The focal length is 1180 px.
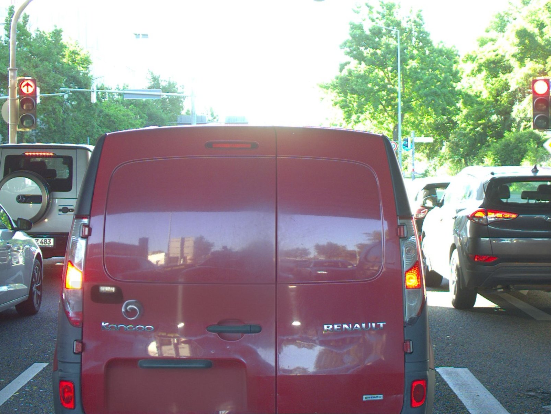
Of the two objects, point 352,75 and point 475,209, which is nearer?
point 475,209

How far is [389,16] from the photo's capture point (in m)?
75.0

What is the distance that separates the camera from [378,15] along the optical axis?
75311mm

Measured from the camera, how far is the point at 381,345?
16.8ft

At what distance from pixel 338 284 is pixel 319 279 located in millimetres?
88

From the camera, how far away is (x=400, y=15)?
74603 mm

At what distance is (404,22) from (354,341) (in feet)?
223

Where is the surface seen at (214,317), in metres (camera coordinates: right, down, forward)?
(-0.27, 0.47, 5.10)

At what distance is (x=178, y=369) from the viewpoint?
16.7 feet

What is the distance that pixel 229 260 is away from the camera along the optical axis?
16.5 ft

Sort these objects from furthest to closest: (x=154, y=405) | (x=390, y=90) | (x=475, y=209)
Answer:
(x=390, y=90), (x=475, y=209), (x=154, y=405)

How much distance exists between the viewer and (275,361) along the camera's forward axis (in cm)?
505

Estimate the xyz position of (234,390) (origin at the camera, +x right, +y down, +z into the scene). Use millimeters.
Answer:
(-177, 773, 5036)

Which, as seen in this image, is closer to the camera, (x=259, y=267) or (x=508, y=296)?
(x=259, y=267)

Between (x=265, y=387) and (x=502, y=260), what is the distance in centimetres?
776

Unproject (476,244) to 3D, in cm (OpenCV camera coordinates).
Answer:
(217, 40, 1271)

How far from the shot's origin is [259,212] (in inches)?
201

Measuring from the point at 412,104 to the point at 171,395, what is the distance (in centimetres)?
6882

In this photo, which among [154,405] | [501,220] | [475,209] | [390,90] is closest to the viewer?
[154,405]

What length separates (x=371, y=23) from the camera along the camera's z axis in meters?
74.8

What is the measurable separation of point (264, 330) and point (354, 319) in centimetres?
39

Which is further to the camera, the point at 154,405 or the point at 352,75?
the point at 352,75

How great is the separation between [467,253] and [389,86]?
197 feet
